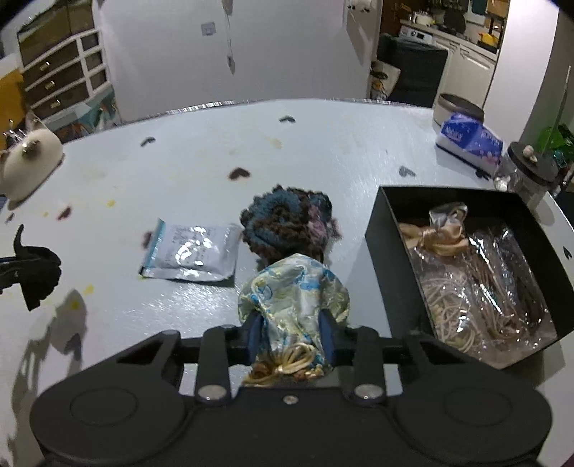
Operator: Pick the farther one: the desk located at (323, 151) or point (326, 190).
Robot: the desk located at (323, 151)
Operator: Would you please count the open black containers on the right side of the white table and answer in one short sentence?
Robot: There is one open black container.
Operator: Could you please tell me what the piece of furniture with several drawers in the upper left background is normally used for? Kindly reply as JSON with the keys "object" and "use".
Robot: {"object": "chest of drawers", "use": "storing items"}
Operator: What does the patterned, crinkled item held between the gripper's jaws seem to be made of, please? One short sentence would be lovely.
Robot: It seems to be made of thin, crinkly plastic.
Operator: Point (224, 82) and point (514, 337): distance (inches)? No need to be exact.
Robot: ~47 in
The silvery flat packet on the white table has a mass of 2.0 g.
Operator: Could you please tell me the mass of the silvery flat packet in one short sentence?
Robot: The silvery flat packet has a mass of 2.0 g.
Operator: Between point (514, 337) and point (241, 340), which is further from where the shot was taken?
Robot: point (514, 337)
